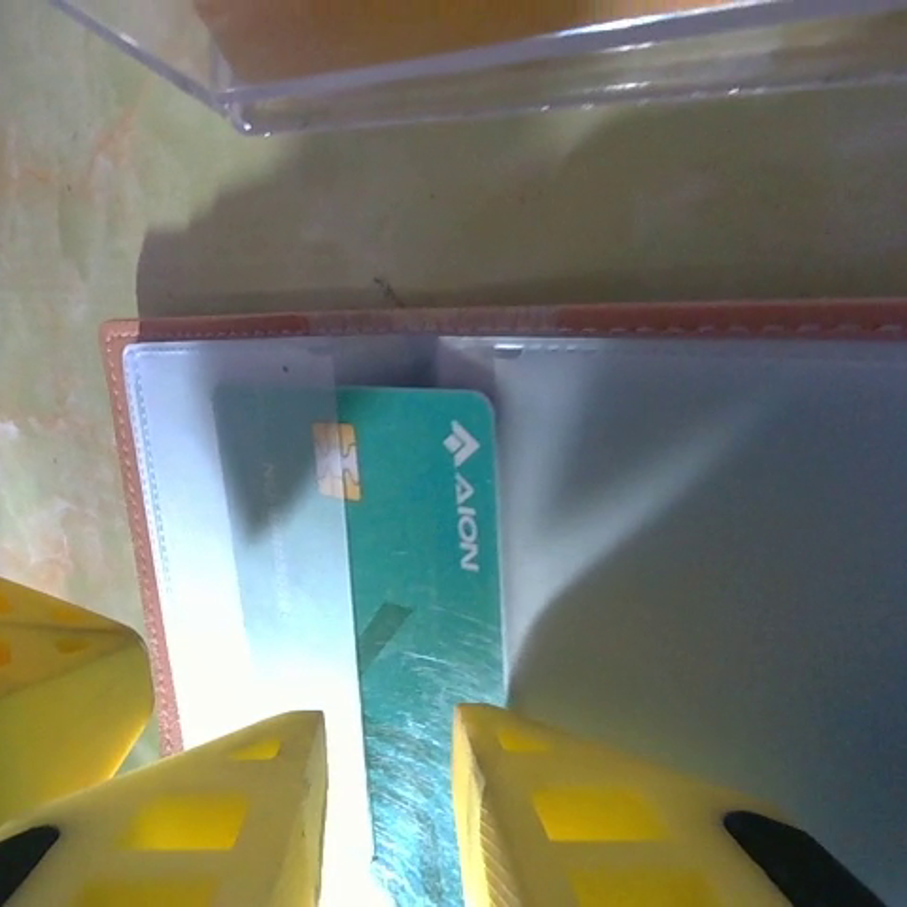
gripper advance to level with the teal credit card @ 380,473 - 18 mm.
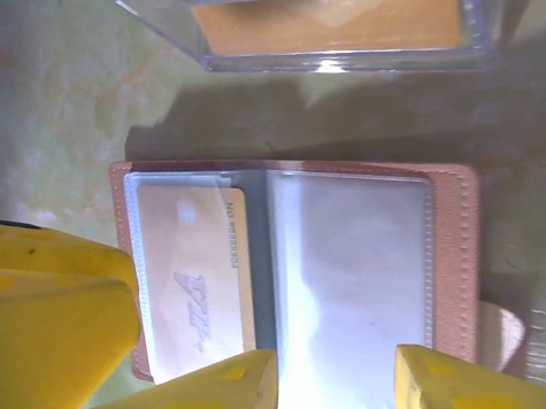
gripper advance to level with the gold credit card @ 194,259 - 77 mm.
